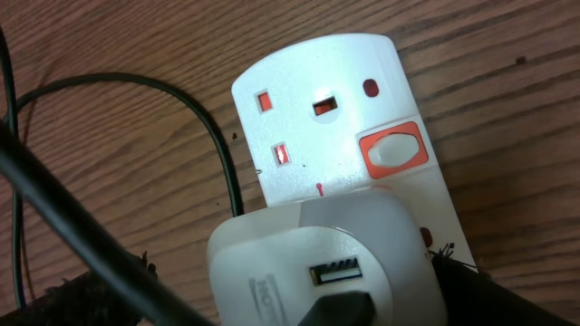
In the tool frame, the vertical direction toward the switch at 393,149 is up.
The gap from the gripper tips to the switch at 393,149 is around 5.4 centimeters.
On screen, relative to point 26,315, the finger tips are higher.
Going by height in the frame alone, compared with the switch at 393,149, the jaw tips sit lower.
